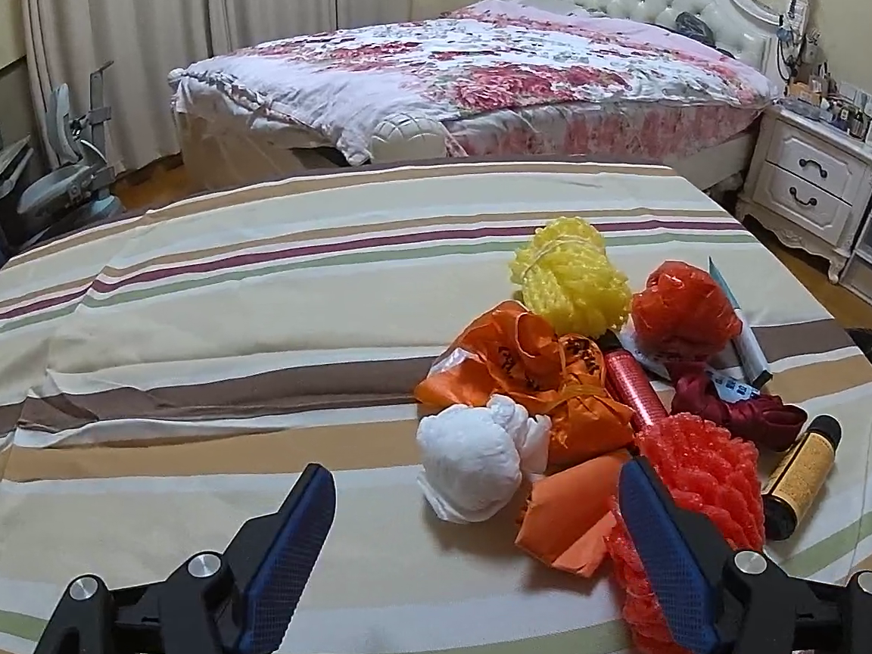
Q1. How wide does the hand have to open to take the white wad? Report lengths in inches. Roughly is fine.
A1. around 2 inches

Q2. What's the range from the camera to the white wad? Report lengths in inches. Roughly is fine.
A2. around 6 inches

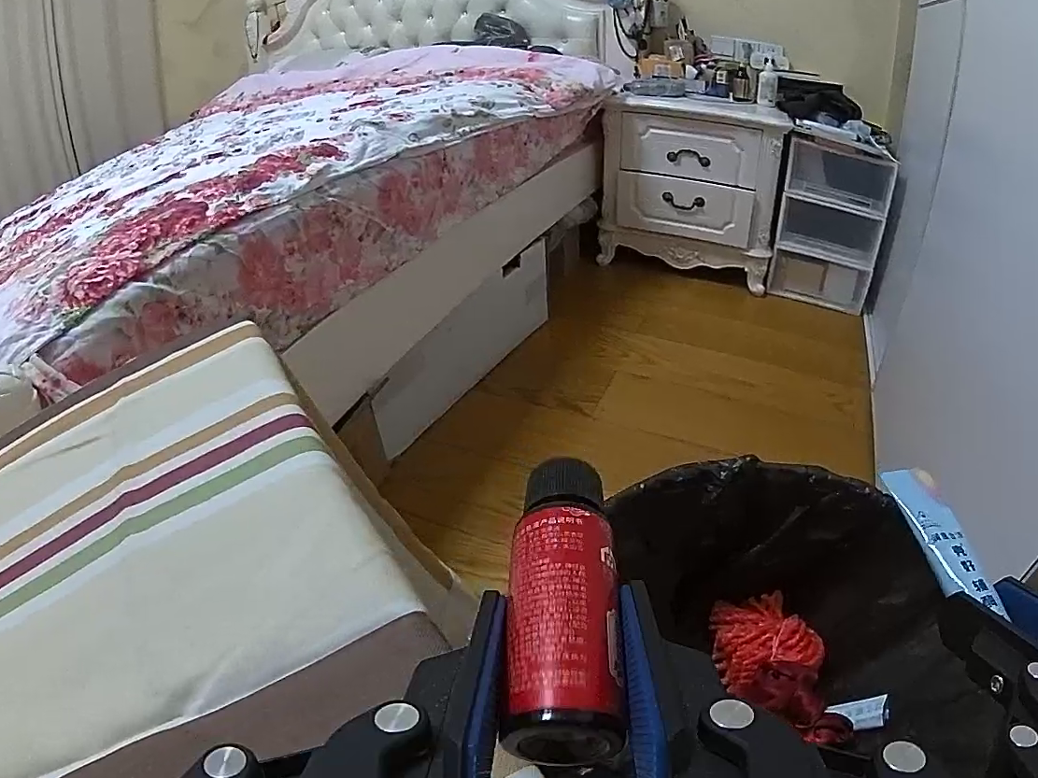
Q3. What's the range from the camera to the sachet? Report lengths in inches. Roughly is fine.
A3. around 6 inches

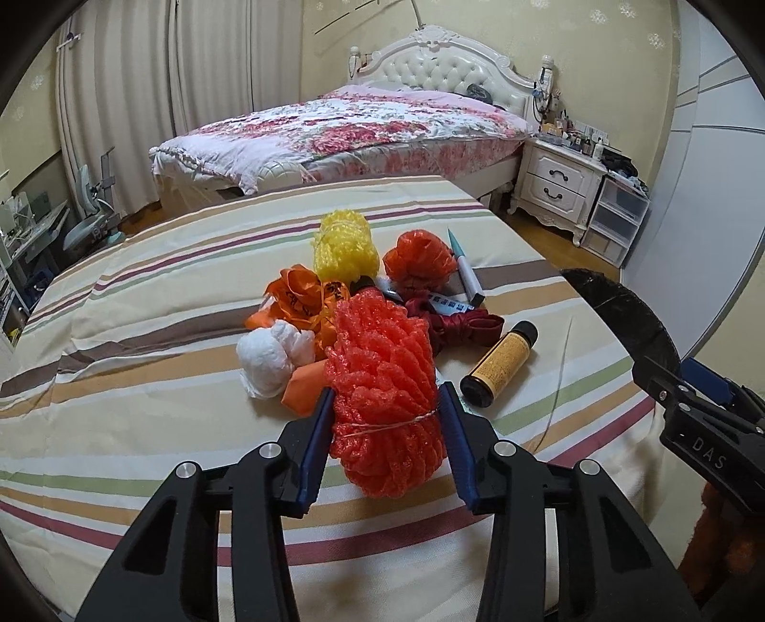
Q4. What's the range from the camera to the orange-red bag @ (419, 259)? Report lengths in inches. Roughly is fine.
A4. around 8 inches

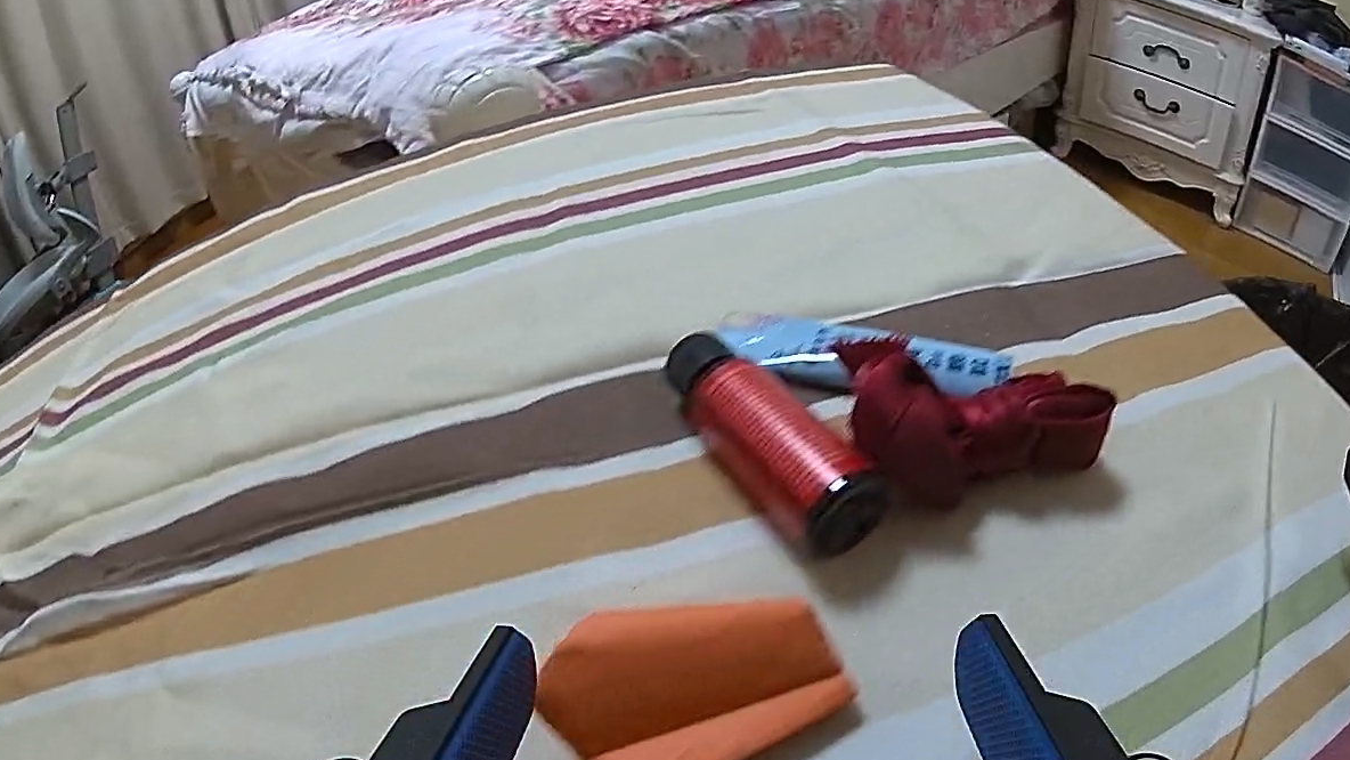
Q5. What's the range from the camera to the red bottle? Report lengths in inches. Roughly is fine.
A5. around 6 inches

